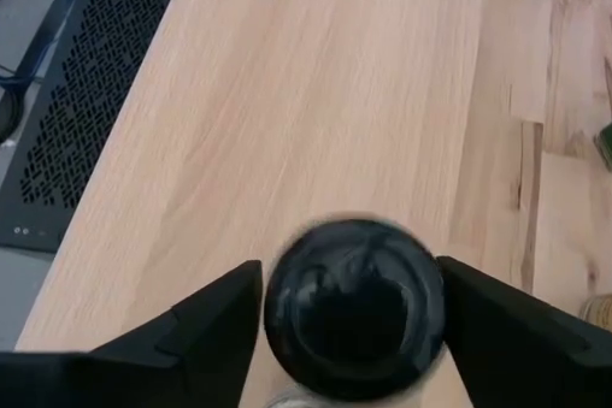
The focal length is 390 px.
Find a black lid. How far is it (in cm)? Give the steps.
Location: (292, 303)
Edges: (264, 310), (443, 310)
Size in the image = 443 − 264 = 179 px
True size ≈ 4.1 cm
Distance from the camera = focal length × true size / size in the image = 390 × 4.1 / 179 = 8.9 cm
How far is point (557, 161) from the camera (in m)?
0.373
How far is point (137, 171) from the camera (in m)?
0.214
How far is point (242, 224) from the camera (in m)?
0.205
